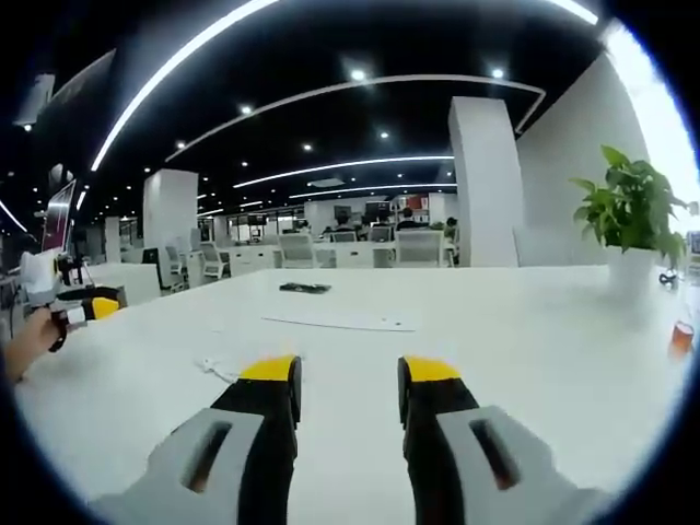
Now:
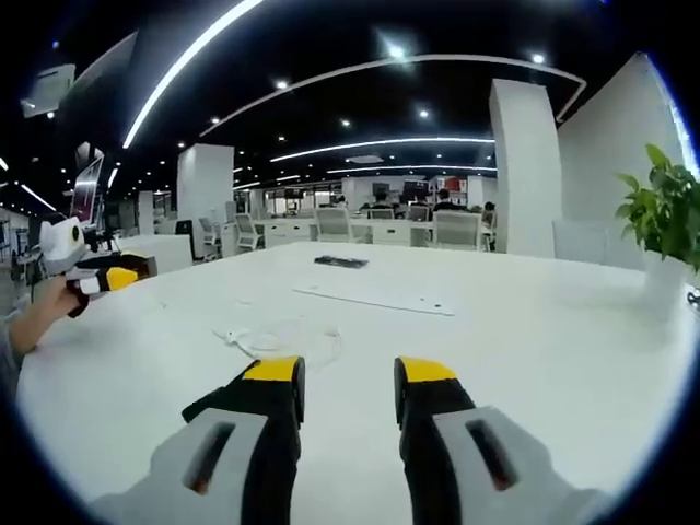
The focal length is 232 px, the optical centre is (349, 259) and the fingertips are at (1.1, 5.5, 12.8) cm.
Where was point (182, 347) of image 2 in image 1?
[161, 376]
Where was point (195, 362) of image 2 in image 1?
[175, 390]
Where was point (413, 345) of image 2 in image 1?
[379, 361]
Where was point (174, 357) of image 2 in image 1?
[155, 385]
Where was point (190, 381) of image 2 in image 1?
[170, 409]
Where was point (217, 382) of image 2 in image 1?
[199, 405]
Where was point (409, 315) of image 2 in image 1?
[373, 335]
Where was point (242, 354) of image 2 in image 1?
[219, 380]
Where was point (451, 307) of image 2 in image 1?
[413, 324]
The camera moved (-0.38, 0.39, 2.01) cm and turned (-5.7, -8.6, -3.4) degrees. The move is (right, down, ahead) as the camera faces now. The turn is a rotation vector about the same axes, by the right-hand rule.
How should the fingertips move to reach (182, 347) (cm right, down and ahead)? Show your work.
Match in image 1: (161, 376)
Lens distortion: too large to triangulate
Estimated depth ≈ 21.1 cm
Right of the camera ≈ -20.2 cm
Down from the camera ≈ 10.6 cm
Offset = (right, down, depth) − fingertips = (-20.2, 10.6, 21.1) − (1.1, 5.5, 12.8) = (-21.3, 5.1, 8.3) cm
Between the fingers? no
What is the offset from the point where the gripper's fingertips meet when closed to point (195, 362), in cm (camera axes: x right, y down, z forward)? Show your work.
Match in image 1: (175, 390)
Lens distortion: too large to triangulate
Estimated depth ≈ 19.0 cm
Right of the camera ≈ -16.5 cm
Down from the camera ≈ 11.1 cm
Offset = (right, down, depth) − fingertips = (-16.5, 11.1, 19.0) − (1.1, 5.5, 12.8) = (-17.6, 5.6, 6.2) cm
Between the fingers? no
